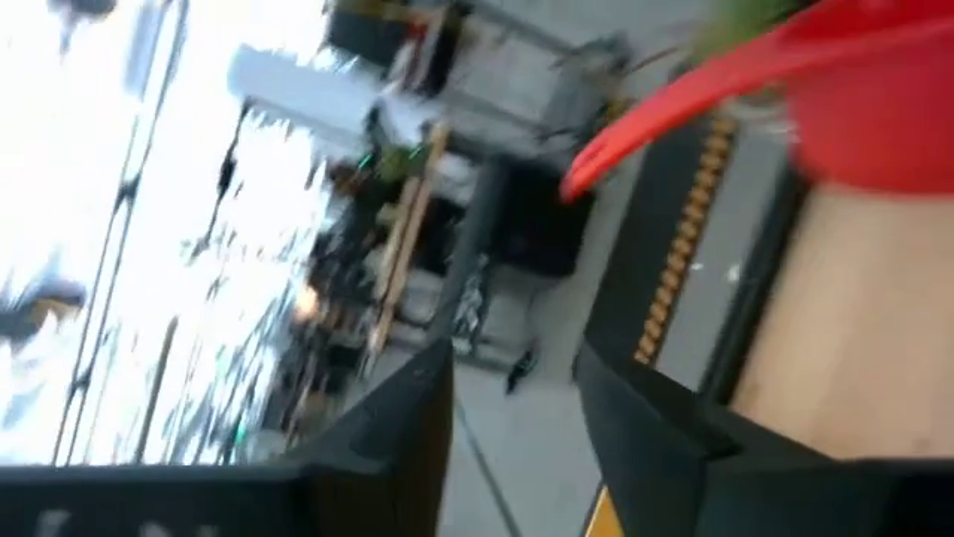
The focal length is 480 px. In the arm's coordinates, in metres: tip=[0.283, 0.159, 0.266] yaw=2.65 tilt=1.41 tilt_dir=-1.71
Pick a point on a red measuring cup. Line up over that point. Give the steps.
Red measuring cup: at (859, 54)
Where the gripper would land: right of the picture
Offset right in the picture ~ 0.079 m, ignoring height (the point only appears left of the landing spot because of the viewpoint)
Offset up in the picture ~ 0.045 m
Picture right, in the arm's axes = (cos(yaw), sin(yaw)) = (cos(2.65), sin(2.65)) = (-0.882, 0.472)
Picture up, in the arm's axes = (-sin(yaw), cos(yaw)) = (-0.472, -0.882)
Move = offset right * picture right + offset up * picture up = 0.079 * (-0.882, 0.472) + 0.045 * (-0.472, -0.882) = (-0.091, -0.002) m
Target = tip + move = (0.283, 0.159) + (-0.091, -0.002) = (0.192, 0.157) m
Length of the move = sqrt((-0.091)**2 + (-0.002)**2) = 0.091 m
Lined up before moving (within 0.02 m)? 0.091 >= 0.02, so no
